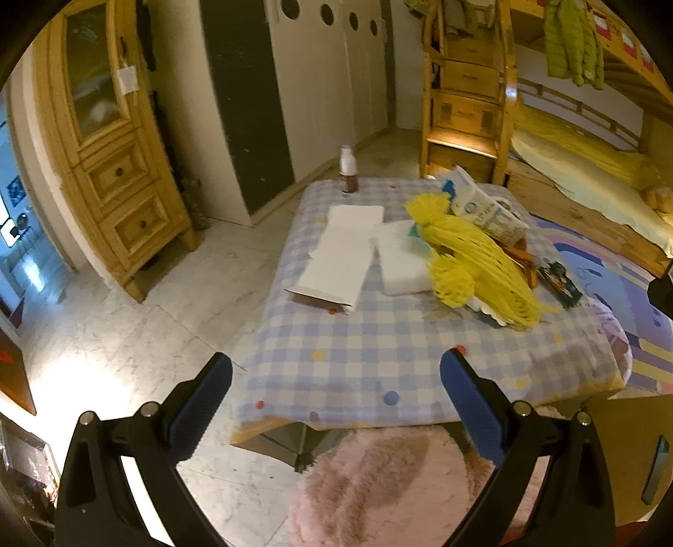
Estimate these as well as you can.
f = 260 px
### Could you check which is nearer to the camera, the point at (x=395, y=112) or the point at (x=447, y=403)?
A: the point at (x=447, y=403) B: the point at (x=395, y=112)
A: the point at (x=447, y=403)

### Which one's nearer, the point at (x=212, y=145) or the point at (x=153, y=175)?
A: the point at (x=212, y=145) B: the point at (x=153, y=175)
B: the point at (x=153, y=175)

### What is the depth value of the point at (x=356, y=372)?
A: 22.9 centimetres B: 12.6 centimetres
A: 22.9 centimetres

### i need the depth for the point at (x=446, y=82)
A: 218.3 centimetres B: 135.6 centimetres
B: 135.6 centimetres

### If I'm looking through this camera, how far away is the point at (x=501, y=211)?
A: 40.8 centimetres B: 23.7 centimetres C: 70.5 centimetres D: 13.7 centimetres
B: 23.7 centimetres

